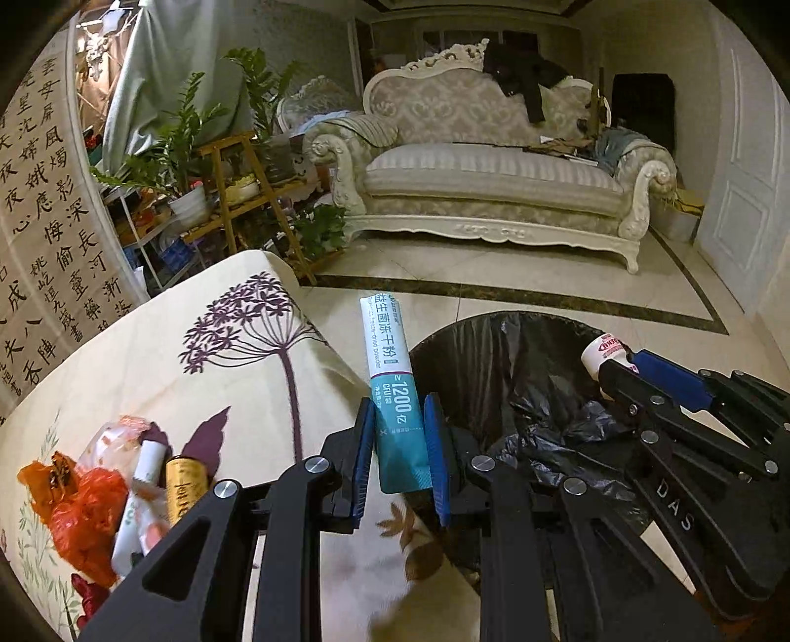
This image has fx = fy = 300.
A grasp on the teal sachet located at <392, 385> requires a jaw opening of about 2 centimetres.
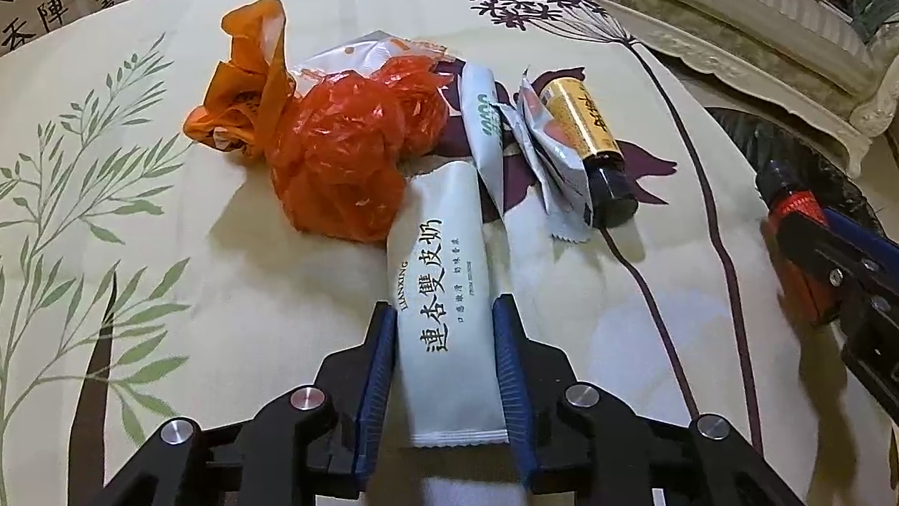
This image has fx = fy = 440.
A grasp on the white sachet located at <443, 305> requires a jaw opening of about 3 centimetres.
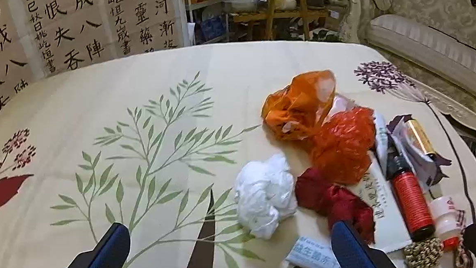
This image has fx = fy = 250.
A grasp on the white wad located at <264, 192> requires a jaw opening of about 4 centimetres.
